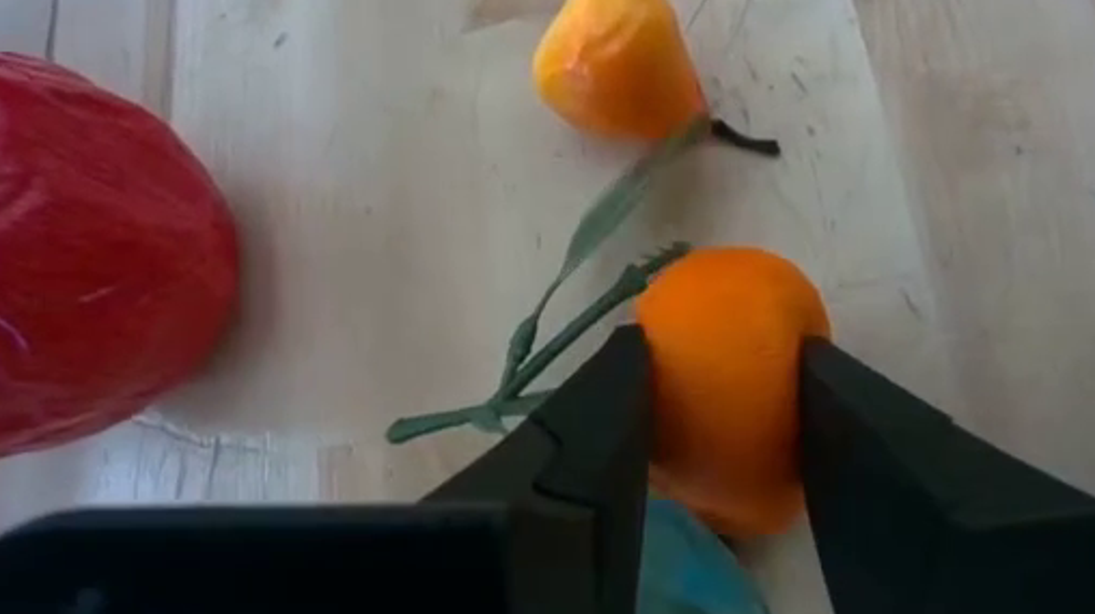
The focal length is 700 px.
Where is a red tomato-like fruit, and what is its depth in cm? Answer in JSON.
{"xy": [95, 218], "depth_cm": 12.2}
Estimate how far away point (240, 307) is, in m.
0.166
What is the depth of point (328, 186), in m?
0.168
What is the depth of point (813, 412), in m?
0.089
